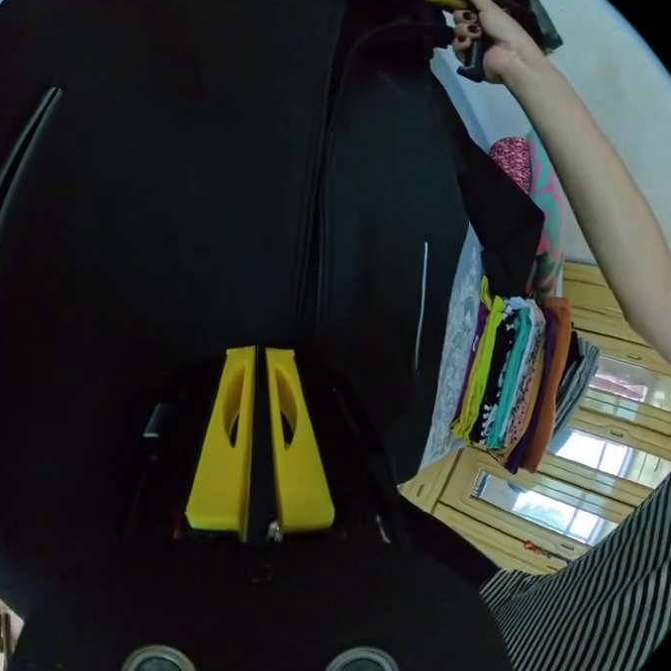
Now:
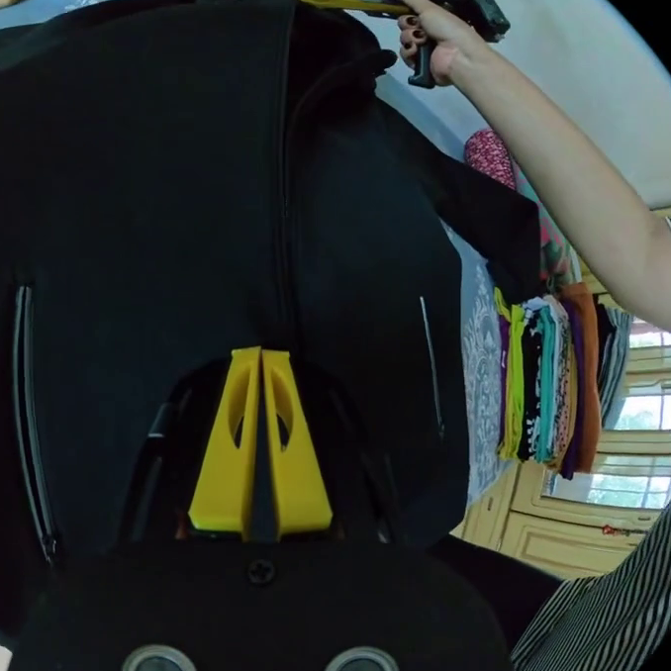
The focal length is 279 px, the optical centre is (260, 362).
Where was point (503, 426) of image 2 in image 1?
[461, 404]
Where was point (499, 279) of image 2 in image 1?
[489, 269]
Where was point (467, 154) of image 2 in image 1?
[492, 153]
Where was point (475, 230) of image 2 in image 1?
[481, 217]
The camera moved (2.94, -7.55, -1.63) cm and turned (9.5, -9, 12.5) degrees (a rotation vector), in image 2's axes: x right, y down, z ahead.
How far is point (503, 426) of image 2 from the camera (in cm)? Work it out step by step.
In image 1: (461, 404)
Lens distortion: too large to triangulate
Depth ≈ 48.5 cm
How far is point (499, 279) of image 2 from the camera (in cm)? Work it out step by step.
In image 1: (489, 269)
Lens distortion: too large to triangulate
Depth ≈ 48.8 cm
